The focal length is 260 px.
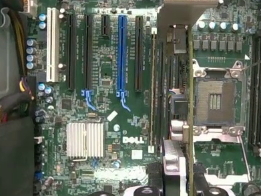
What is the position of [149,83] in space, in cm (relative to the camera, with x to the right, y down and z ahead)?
(2.4, -1.8, 32.1)

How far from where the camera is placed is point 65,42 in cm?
32.7

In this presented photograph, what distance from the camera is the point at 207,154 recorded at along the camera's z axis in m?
0.323

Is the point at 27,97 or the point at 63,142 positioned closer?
the point at 27,97

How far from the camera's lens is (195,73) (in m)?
0.312

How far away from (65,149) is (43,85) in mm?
81

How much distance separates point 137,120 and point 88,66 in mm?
89

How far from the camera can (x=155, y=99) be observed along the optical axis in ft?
1.049

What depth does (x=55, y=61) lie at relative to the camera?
1.049ft

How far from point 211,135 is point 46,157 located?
0.667 feet

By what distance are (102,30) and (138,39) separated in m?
0.044

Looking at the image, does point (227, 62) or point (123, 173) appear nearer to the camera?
point (227, 62)

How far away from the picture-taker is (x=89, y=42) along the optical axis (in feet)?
1.061

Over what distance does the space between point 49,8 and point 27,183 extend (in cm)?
19.8

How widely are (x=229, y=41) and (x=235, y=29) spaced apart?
0.053 feet

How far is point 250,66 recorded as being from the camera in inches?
12.01

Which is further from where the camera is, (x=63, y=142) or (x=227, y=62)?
(x=63, y=142)

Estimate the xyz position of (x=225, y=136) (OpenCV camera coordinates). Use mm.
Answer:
(115, 47, 310)

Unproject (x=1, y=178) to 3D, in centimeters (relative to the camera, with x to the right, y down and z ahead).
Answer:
(-11.7, 7.3, 25.4)

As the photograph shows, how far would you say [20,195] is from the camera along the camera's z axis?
0.289 m

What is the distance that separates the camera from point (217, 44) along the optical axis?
0.311 m
